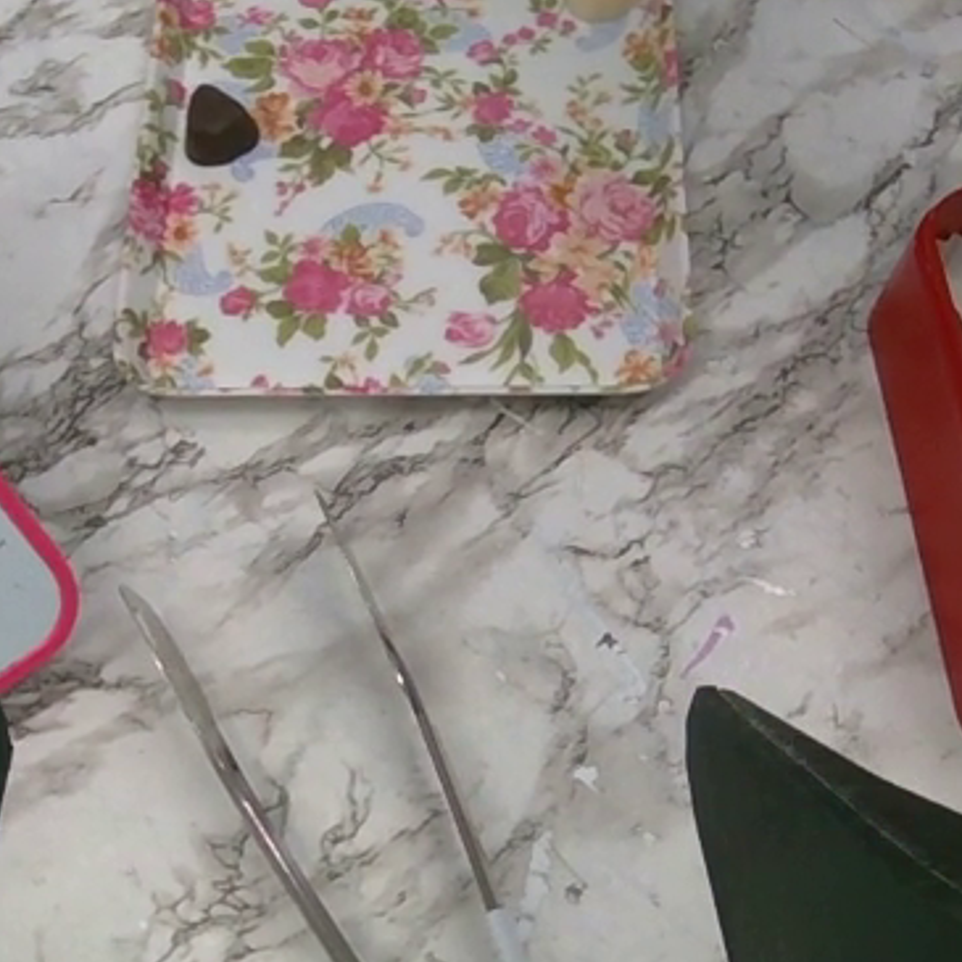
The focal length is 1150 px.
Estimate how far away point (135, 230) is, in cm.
44.3
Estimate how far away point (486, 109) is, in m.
0.464
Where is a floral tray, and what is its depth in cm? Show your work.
Pixel: (433, 320)
Edges: (135, 160), (681, 160)
Span in the image = 681 - 135 = 546 px
Actual span ≈ 21.5 cm
Distance from the camera = focal length · actual span / span in the image = 1150 · 21.5 / 546 = 45.3 cm
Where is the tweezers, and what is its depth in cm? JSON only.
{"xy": [259, 807], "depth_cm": 36.3}
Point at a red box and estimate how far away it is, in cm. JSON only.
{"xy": [944, 507], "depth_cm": 36.8}
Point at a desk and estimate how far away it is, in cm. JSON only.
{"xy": [697, 586], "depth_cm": 39.4}
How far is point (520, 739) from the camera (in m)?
0.381
